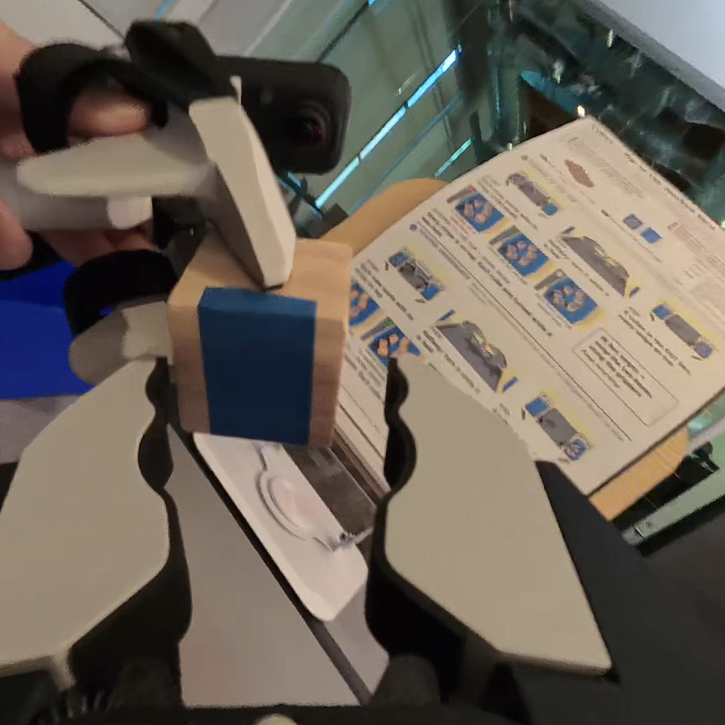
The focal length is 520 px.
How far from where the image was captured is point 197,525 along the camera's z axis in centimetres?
41.3

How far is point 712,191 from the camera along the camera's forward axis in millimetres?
4096

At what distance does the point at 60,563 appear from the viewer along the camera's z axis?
0.07 meters

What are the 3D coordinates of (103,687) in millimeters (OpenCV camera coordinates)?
(-34, 42, 61)

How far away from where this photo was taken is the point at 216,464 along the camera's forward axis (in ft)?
1.61

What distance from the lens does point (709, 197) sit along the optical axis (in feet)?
13.76

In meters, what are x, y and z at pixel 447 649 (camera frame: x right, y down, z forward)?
(0.010, 0.037, 0.067)

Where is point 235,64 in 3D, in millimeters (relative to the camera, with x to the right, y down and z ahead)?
(-57, -124, 220)

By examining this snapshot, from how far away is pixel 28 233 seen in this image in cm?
17.5

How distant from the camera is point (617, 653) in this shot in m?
0.07

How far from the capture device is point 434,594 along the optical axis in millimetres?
70

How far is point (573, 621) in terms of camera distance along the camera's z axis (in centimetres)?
6.9
